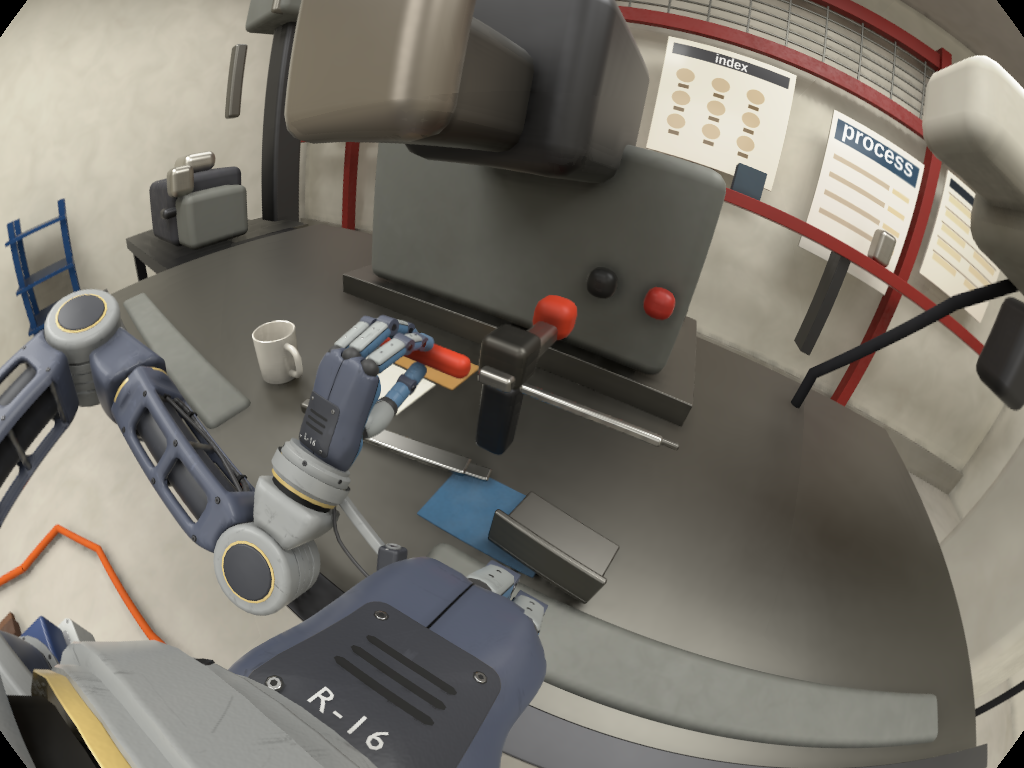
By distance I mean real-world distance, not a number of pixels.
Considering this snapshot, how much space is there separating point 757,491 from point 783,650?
28.0cm

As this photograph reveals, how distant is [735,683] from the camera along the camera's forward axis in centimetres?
24.8

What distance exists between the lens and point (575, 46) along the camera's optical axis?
0.27 meters

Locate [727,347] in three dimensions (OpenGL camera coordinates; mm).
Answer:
(1691, 286, -2582)

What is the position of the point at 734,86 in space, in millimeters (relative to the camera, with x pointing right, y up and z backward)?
(1439, 1924, -1554)

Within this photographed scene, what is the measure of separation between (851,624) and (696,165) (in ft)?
2.37

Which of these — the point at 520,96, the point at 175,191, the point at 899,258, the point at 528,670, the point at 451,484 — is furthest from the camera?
the point at 899,258

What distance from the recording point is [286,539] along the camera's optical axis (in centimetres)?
21.0

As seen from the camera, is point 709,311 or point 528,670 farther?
point 709,311

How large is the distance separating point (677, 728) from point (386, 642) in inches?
14.55

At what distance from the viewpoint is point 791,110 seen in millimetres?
1582

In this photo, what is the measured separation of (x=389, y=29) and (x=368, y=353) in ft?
0.76

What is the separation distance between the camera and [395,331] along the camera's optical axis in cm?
27.6

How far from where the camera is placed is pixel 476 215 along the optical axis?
63.9 centimetres

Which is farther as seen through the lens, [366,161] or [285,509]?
[366,161]

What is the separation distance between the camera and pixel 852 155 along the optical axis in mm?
1358

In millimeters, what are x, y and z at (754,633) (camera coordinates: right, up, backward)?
(287, -295, -304)

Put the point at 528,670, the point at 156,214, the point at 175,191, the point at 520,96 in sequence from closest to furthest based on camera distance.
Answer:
the point at 528,670 → the point at 520,96 → the point at 175,191 → the point at 156,214

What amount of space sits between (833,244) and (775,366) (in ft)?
3.99

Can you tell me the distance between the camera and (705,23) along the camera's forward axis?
1.40 meters

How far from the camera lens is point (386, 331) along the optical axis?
26.6 cm

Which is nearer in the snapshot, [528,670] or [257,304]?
[528,670]

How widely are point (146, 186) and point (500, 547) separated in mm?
4497
